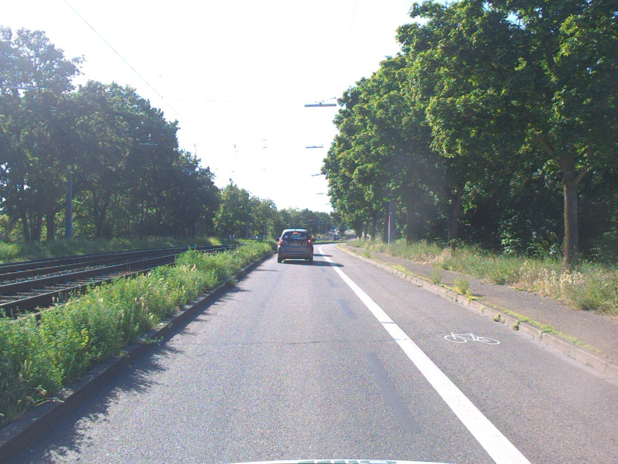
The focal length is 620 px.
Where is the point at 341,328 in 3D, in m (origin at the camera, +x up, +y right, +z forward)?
(-1.41, 0.49, 9.56)

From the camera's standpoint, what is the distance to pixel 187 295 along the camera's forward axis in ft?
35.8

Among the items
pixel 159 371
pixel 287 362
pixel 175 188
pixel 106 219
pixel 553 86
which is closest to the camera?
pixel 159 371

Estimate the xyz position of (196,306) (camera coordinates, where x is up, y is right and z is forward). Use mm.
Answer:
(-1286, -2028, 11317)

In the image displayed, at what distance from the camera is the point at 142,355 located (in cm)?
734

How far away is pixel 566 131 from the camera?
517 inches

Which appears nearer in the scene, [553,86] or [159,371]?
[159,371]

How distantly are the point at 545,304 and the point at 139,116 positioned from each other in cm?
5011

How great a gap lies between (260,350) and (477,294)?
737cm

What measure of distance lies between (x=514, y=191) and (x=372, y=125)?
7117 millimetres

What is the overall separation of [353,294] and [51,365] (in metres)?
9.77

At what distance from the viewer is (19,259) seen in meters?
22.2

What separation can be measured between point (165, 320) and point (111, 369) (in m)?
3.11

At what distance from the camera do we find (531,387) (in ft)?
21.2

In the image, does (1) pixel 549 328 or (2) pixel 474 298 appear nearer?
(1) pixel 549 328

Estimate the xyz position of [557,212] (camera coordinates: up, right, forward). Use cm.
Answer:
(81, 1100, 2753)

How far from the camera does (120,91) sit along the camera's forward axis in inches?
2660

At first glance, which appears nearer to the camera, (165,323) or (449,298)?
(165,323)

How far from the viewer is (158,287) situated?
10.2m

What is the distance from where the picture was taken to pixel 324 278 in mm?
19239

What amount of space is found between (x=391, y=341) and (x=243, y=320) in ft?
9.19

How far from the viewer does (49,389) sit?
15.9ft

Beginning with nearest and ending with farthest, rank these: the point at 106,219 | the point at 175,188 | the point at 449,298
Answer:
the point at 449,298 → the point at 175,188 → the point at 106,219
